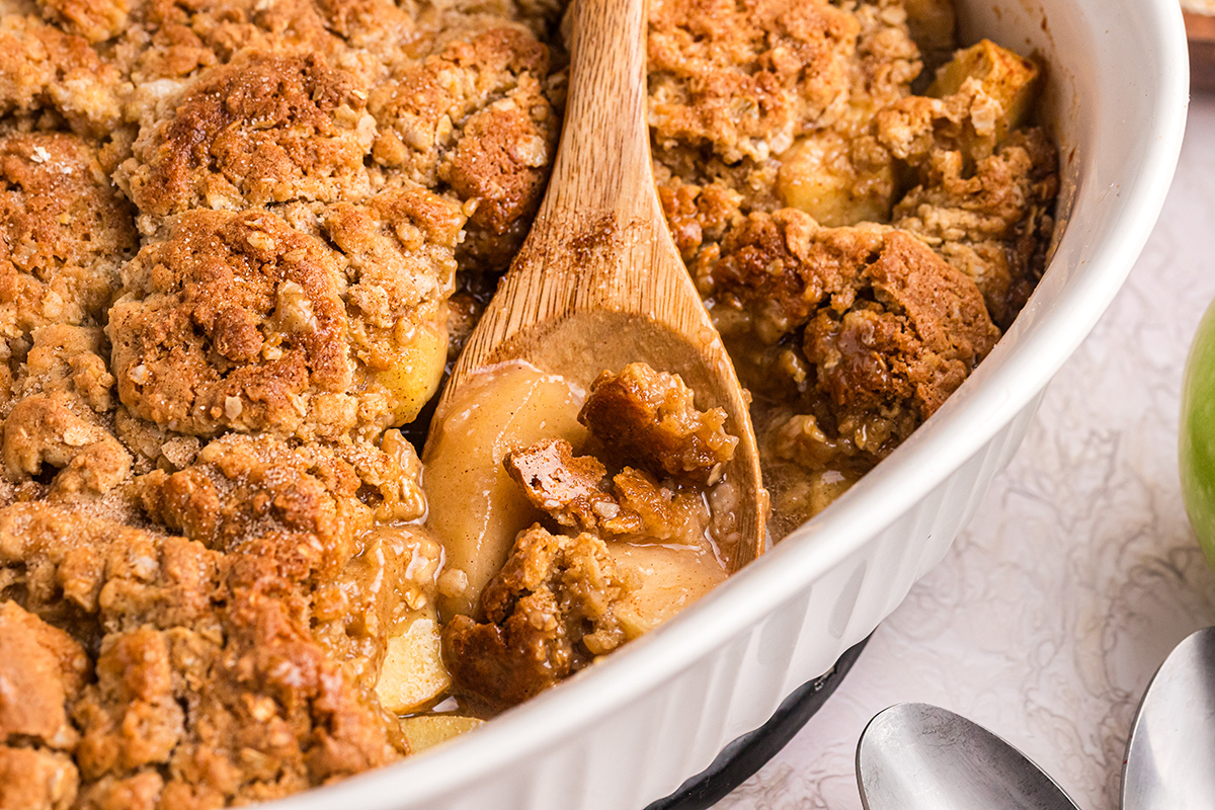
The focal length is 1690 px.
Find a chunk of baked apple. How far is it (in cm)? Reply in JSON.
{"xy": [990, 85], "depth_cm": 35.8}
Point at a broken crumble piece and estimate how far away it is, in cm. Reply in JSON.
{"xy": [539, 619], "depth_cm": 30.3}
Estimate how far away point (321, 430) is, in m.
0.31
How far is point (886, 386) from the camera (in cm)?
33.3
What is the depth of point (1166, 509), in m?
0.40
